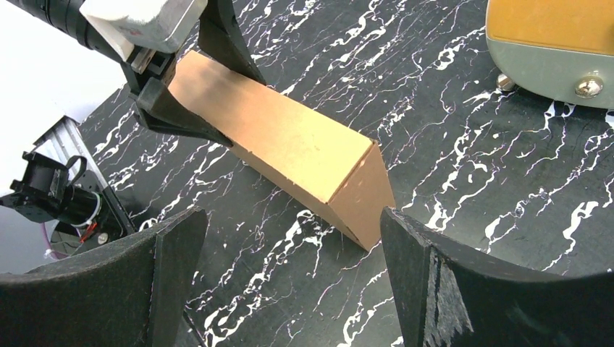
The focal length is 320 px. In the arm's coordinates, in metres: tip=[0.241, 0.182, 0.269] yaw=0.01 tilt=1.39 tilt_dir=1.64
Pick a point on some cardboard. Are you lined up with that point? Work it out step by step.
Cardboard: pixel (316, 158)
Going straight down, the gripper lands at: (370, 292)
Error right in the image ≈ -0.007 m
Error up in the image ≈ 0.075 m
Image right, in the arm's axes = (cos(yaw), sin(yaw)) = (cos(0.01), sin(0.01)) = (1.000, 0.010)
Image up, in the arm's axes = (-sin(yaw), cos(yaw)) = (-0.010, 1.000)
Move = error right * image right + error up * image up = -0.007 * (1.000, 0.010) + 0.075 * (-0.010, 1.000) = (-0.008, 0.075) m
New position = tip + move = (0.241, 0.182) + (-0.008, 0.075) = (0.233, 0.257) m
Distance to move = sqrt((-0.008)^2 + 0.075^2) = 0.075 m
Lined up (within 0.02 m)? 0.075 >= 0.02, so no
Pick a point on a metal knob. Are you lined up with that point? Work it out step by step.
Metal knob: pixel (589, 86)
Going straight down, the gripper lands at: (370, 292)
Error right in the image ≈ 0.257 m
Error up in the image ≈ 0.177 m
Image right, in the arm's axes = (cos(yaw), sin(yaw)) = (cos(0.01), sin(0.01)) = (1.000, 0.010)
Image up, in the arm's axes = (-sin(yaw), cos(yaw)) = (-0.010, 1.000)
Move = error right * image right + error up * image up = 0.257 * (1.000, 0.010) + 0.177 * (-0.010, 1.000) = (0.255, 0.180) m
New position = tip + move = (0.241, 0.182) + (0.255, 0.180) = (0.496, 0.362) m
Distance to move = sqrt(0.255^2 + 0.180^2) = 0.312 m
Lined up (within 0.02 m)? 0.312 >= 0.02, so no
